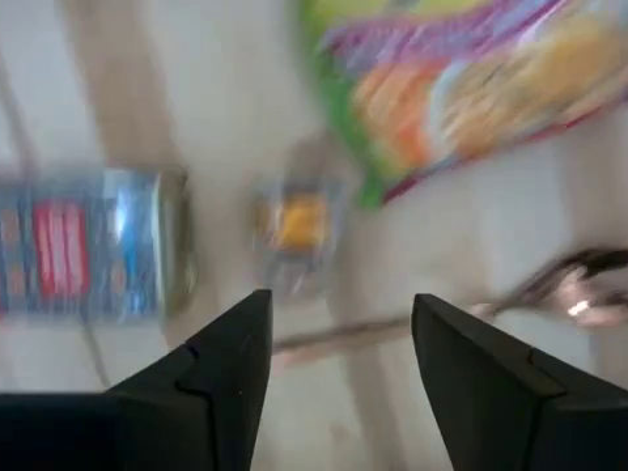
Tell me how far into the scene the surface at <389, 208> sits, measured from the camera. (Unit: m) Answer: 0.222 m
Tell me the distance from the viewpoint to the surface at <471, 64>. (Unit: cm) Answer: 17.6 cm
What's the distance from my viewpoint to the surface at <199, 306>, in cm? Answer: 22.9 cm
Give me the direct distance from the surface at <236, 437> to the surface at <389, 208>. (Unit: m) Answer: 0.165 m
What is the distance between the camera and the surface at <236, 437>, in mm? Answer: 72 mm
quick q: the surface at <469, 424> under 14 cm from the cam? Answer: Yes
